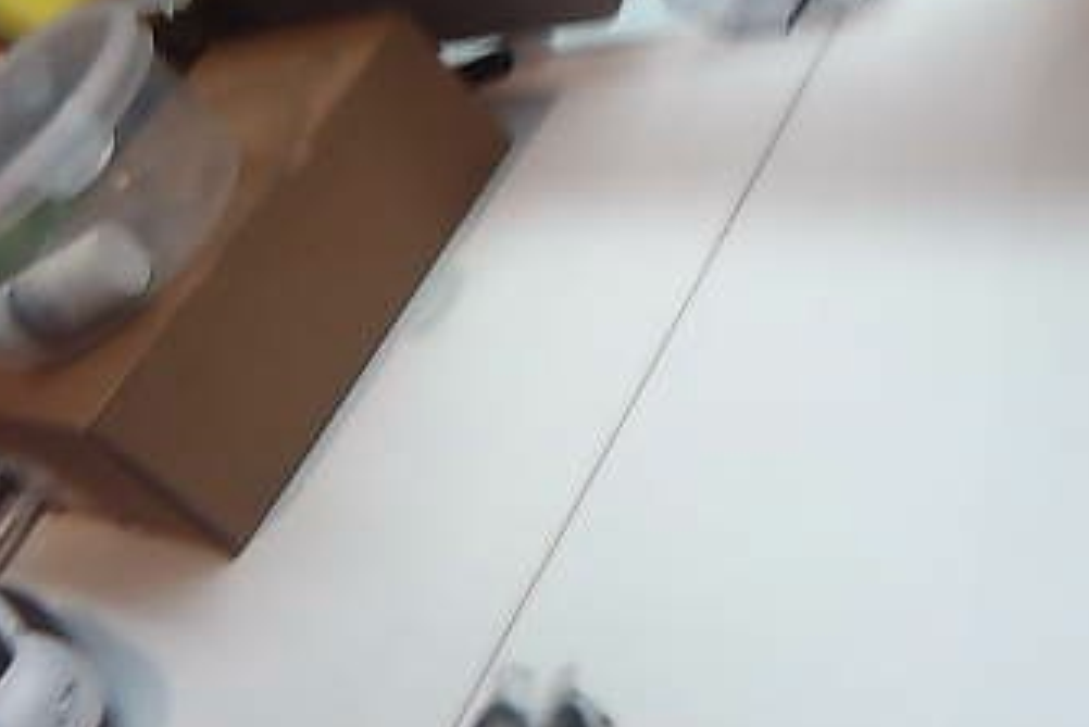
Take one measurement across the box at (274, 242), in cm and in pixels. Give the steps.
Real size ≈ 25.6 cm
Edges: (64, 488), (436, 55)
Size in the image = √((436 − 64)² + (488 − 55)²) = 571 px
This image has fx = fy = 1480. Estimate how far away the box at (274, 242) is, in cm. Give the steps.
Depth = focal length × real size ÷ size in the image = 1480 × 25.6 ÷ 571 = 66.4 cm
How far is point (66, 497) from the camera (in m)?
0.70
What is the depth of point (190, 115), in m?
0.66
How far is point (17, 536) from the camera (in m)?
0.74
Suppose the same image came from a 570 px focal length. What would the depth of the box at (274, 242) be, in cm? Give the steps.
Depth = focal length × real size ÷ size in the image = 570 × 25.6 ÷ 571 = 25.6 cm
